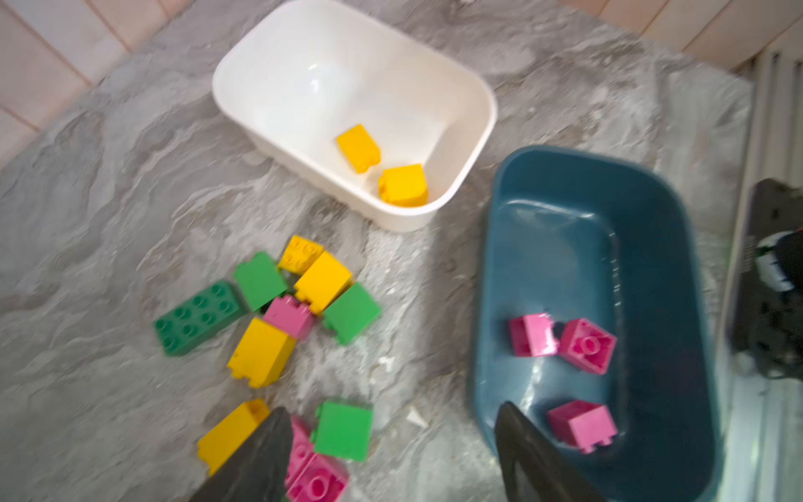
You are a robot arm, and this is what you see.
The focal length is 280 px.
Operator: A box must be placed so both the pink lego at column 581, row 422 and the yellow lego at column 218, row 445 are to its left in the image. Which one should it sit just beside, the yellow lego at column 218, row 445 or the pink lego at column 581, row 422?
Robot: the pink lego
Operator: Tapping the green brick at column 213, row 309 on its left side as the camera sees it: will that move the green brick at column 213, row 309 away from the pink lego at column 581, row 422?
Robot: no
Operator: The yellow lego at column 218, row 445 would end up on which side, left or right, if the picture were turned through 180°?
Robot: right
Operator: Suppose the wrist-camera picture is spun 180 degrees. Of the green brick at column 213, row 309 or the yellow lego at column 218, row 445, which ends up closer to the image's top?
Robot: the yellow lego
